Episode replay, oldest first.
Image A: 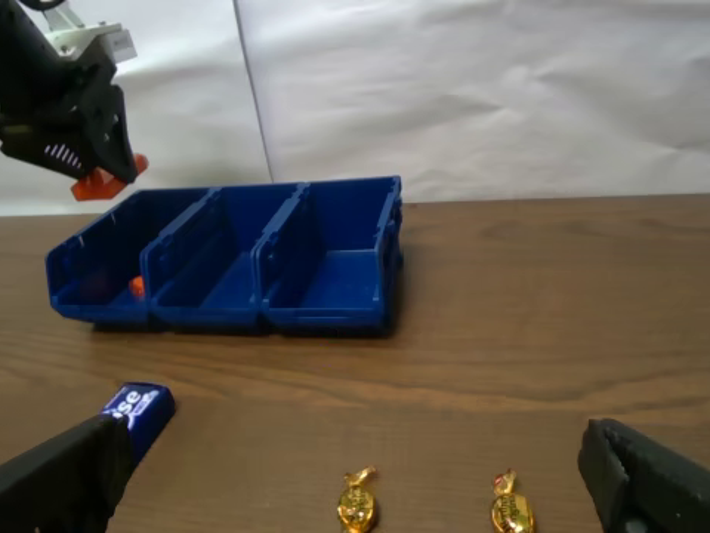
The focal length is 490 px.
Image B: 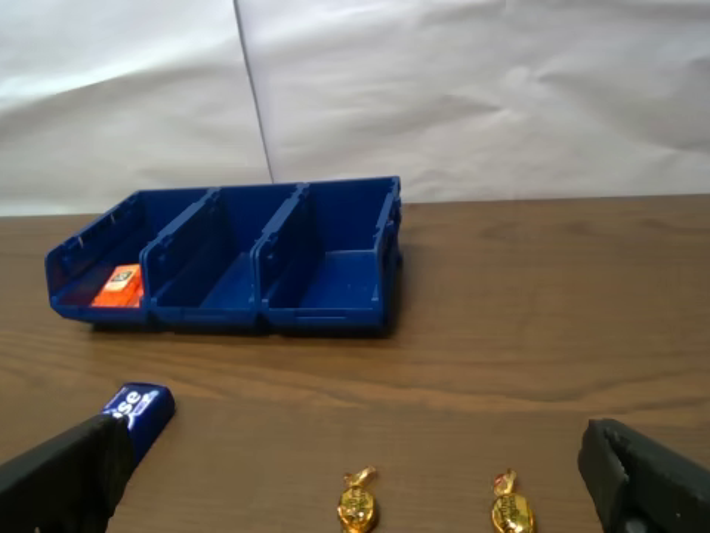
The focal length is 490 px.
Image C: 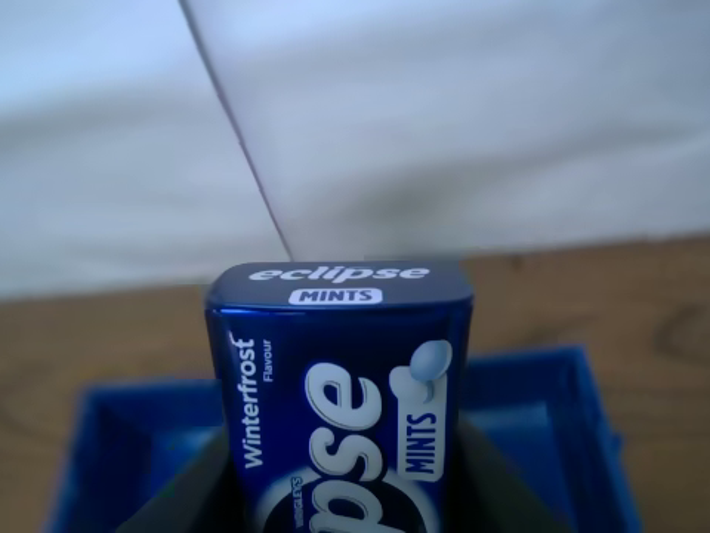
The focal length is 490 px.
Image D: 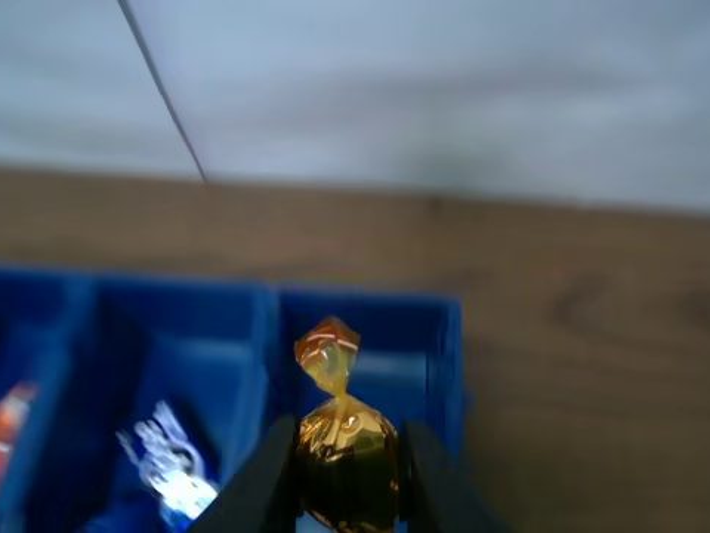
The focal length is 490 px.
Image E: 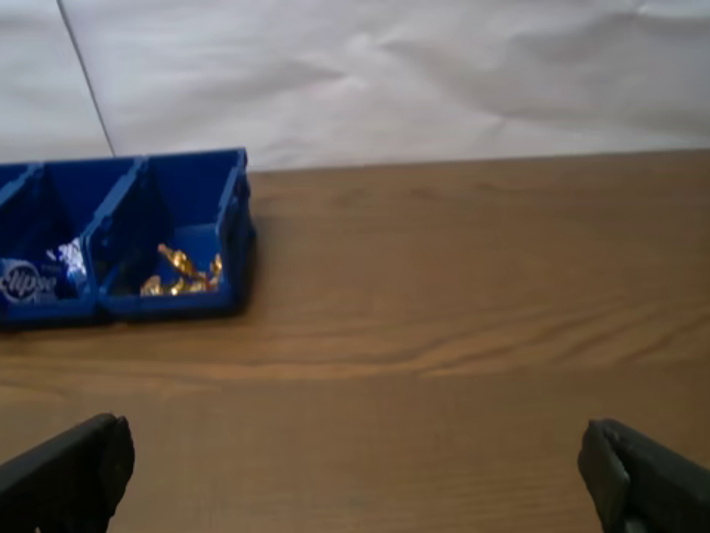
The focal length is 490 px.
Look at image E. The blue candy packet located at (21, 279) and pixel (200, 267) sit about 13.6 cm from each other.
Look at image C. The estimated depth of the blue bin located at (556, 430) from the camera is 31.5 cm.
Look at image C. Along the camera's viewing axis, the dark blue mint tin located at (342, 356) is 6.6 cm out.
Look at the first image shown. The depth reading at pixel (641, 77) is 48.9 cm.
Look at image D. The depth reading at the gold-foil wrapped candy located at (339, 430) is 8.6 cm.
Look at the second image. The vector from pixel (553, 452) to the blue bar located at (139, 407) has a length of 26.6 cm.
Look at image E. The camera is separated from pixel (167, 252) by 43.0 cm.
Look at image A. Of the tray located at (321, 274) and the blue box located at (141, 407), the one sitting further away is the tray.
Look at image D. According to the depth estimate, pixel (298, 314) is 26.3 cm from the camera.
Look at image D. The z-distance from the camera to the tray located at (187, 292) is 25.9 cm.
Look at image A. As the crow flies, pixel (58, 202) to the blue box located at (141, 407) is 55.7 cm.
